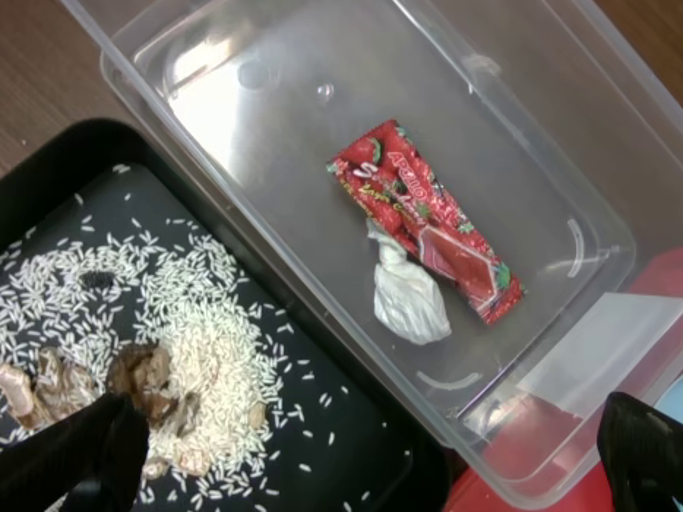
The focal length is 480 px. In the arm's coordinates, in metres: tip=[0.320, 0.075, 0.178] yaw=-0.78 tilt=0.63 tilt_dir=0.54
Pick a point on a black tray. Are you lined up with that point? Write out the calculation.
Black tray: pixel (388, 460)
Spot straight below the gripper: (314, 353)
Gap right in the image ~ 0.046 m
Gap up in the image ~ -0.062 m
Image right, in the arm's axes = (cos(yaw), sin(yaw)) = (cos(-0.78), sin(-0.78)) = (0.711, -0.703)
Image up, in the arm's axes = (-sin(yaw), cos(yaw)) = (0.703, 0.711)
Move = gap right * image right + gap up * image up = 0.046 * (0.711, -0.703) + (-0.062) * (0.703, 0.711) = (-0.011, -0.076) m
Goal = tip + move = (0.320, 0.075) + (-0.011, -0.076) = (0.309, -0.001) m
Distance to move = sqrt((-0.011)**2 + (-0.076)**2) = 0.077 m
Lined up (within 0.02 m)? 0.077 >= 0.02, so no
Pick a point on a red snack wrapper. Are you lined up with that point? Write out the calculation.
Red snack wrapper: pixel (383, 174)
Spot straight below the gripper: (314, 353)
Gap right in the image ~ 0.037 m
Gap up in the image ~ 0.105 m
Image right, in the arm's axes = (cos(yaw), sin(yaw)) = (cos(-0.78), sin(-0.78)) = (0.711, -0.703)
Image up, in the arm's axes = (-sin(yaw), cos(yaw)) = (0.703, 0.711)
Move = gap right * image right + gap up * image up = 0.037 * (0.711, -0.703) + 0.105 * (0.703, 0.711) = (0.100, 0.049) m
Goal = tip + move = (0.320, 0.075) + (0.100, 0.049) = (0.420, 0.124) m
Distance to move = sqrt(0.100**2 + 0.049**2) = 0.111 m
Lined up (within 0.02 m)? 0.111 >= 0.02, so no
